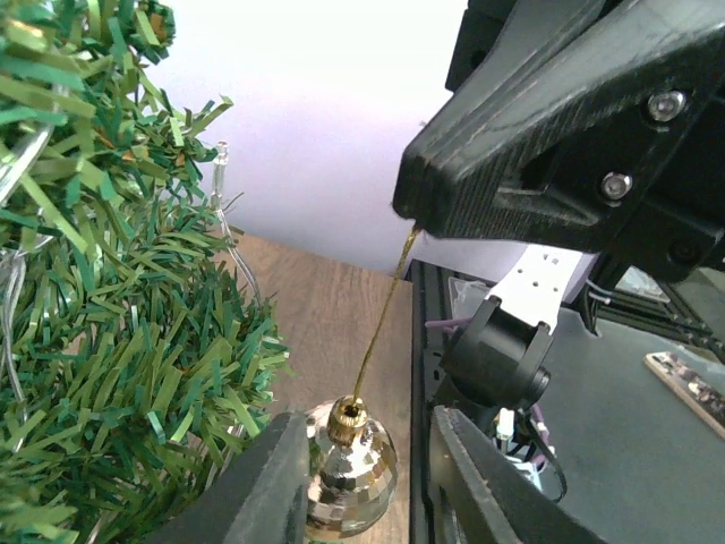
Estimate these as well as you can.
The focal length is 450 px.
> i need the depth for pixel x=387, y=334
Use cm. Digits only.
56.6
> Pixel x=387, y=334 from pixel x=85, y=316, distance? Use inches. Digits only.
17.5
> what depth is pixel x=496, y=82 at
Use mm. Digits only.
86
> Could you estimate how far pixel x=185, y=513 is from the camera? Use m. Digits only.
0.057
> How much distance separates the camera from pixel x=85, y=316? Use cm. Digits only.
14.2
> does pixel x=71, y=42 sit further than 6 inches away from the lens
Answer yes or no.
No
